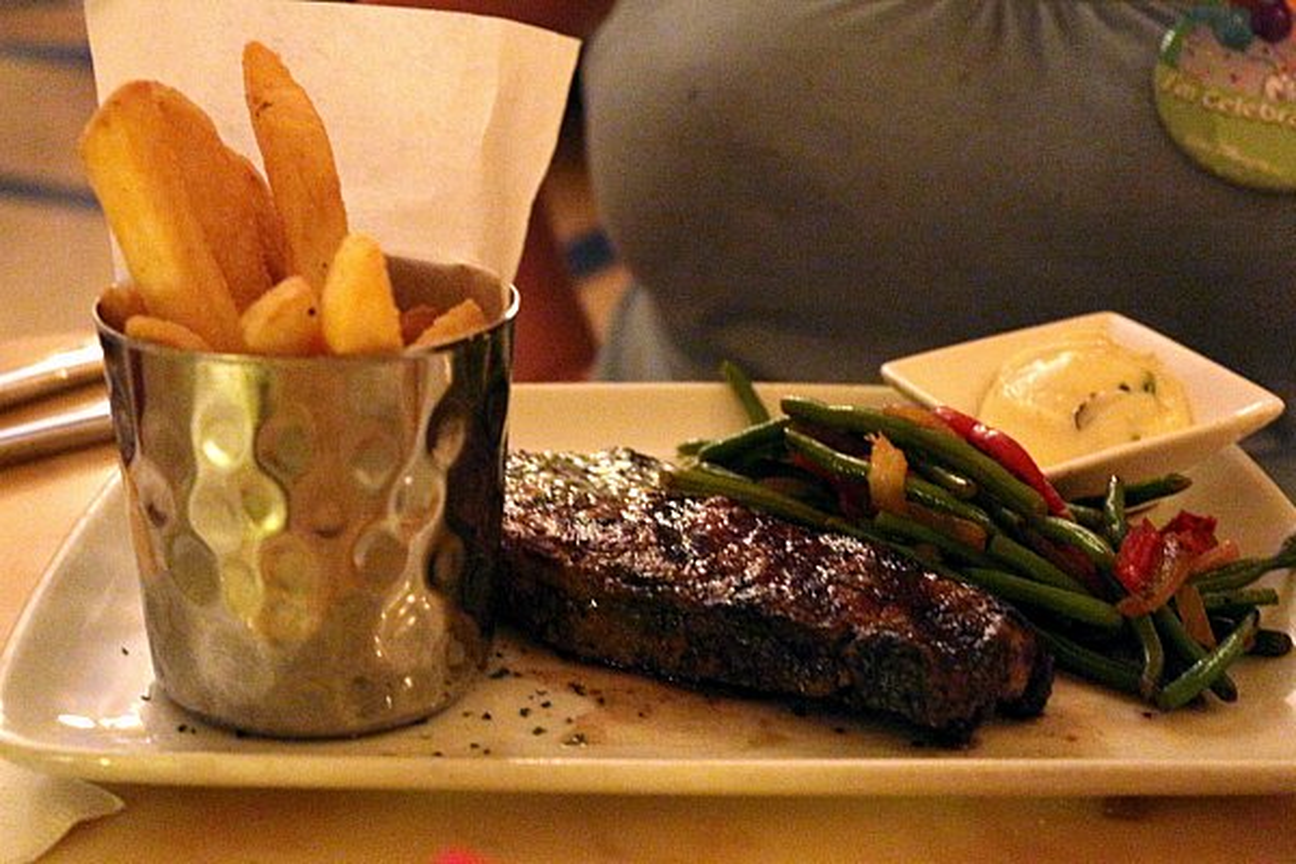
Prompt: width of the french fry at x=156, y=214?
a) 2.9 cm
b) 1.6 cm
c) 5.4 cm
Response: b

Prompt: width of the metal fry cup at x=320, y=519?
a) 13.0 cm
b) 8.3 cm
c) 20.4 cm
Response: b

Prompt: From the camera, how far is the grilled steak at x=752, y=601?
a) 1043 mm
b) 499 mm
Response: b

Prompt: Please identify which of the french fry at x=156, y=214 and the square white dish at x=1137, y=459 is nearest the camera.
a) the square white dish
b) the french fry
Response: b

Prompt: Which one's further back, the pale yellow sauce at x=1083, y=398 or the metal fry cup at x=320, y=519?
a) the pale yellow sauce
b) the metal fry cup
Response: a

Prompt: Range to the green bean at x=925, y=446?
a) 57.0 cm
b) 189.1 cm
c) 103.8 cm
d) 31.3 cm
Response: a

